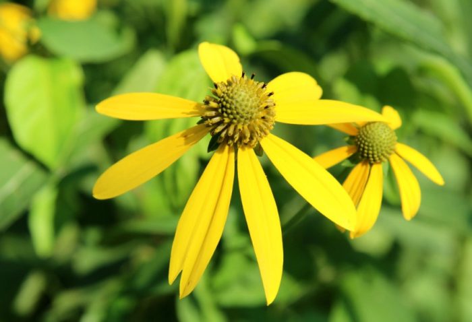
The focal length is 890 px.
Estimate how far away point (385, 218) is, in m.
0.375
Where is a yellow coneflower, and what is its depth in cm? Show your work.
Position in the image: (232, 139)
Edges: (95, 196), (382, 119)
Apparent size = sqrt((382 - 95)^2 + (196 - 119)^2) = 297 px
Real size: about 8.0 cm
Depth = focal length * real size / apparent size = 890 * 8.0 / 297 = 24.0 cm
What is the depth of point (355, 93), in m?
0.303
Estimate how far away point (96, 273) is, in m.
0.370
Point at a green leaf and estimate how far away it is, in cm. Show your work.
Position in the image: (44, 106)
Edges: (42, 58), (50, 168)
Apparent size = sqrt((50 - 42)^2 + (168 - 58)^2) = 110 px
Real size: about 3.7 cm
Depth = focal length * real size / apparent size = 890 * 3.7 / 110 = 29.9 cm
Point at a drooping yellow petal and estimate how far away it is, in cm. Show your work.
Position in the image: (261, 219)
Edges: (245, 148), (272, 300)
Apparent size = sqrt((272 - 245)^2 + (300 - 148)^2) = 154 px
Real size: about 4.0 cm
Depth = focal length * real size / apparent size = 890 * 4.0 / 154 = 23.1 cm
